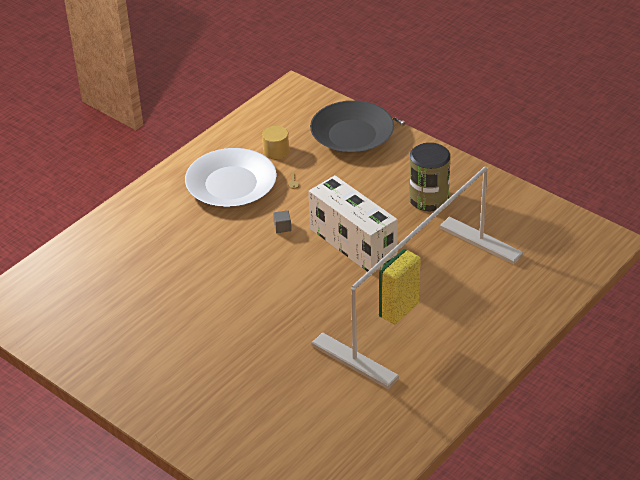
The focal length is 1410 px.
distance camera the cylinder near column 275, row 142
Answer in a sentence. I'd say 271 centimetres.
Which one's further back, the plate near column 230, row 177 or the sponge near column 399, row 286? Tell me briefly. The plate, I'd say.
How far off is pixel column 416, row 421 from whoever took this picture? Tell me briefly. 224 centimetres from the camera.
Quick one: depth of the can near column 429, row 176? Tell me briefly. Roughly 255 centimetres.
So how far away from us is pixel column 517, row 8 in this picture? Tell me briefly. Looks like 449 centimetres.
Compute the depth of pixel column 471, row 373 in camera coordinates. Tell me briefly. Roughly 231 centimetres from the viewpoint.
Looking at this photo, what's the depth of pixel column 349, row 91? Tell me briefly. Around 419 centimetres.
